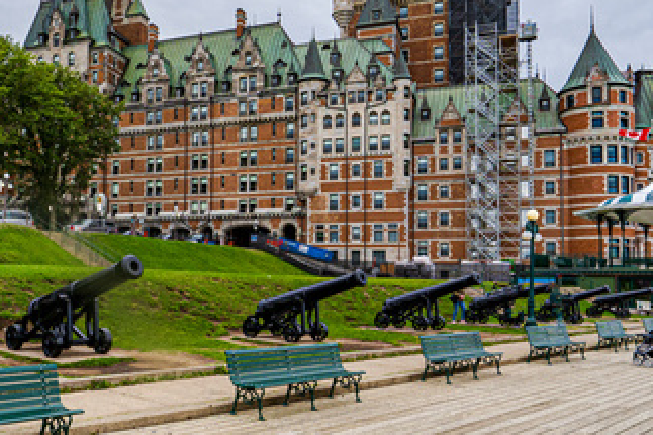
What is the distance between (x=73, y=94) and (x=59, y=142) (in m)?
4.50

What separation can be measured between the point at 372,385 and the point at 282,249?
38.6 m

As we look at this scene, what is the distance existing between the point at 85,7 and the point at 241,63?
21.3m

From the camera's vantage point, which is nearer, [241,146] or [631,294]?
[631,294]

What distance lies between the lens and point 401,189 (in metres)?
66.4

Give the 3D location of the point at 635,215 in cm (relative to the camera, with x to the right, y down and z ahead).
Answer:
(1579, -4, 3992)

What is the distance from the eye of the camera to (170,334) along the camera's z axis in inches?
733

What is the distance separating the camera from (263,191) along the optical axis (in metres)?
68.1

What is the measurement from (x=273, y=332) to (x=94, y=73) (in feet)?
203

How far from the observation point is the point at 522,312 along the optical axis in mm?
33632

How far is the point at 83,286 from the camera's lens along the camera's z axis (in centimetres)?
1249

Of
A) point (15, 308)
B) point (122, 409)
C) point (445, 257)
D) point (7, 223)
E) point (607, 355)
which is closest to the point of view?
point (122, 409)

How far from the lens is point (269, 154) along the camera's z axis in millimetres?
68556

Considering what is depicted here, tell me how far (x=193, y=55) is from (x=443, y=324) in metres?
53.9

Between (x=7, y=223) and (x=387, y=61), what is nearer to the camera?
(x=7, y=223)

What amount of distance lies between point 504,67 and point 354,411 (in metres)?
67.3

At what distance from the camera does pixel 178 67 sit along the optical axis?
73.9m

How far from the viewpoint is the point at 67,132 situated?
150 feet

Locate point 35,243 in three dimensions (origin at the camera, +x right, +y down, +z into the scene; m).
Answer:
(-14.93, 1.33, 32.07)

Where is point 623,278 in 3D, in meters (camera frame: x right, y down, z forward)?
(19.61, 4.25, 51.30)

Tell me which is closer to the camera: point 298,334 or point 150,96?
point 298,334

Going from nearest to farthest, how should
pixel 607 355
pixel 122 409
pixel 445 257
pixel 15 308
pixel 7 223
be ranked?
pixel 122 409 < pixel 15 308 < pixel 607 355 < pixel 7 223 < pixel 445 257

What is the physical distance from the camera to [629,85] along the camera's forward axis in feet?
216
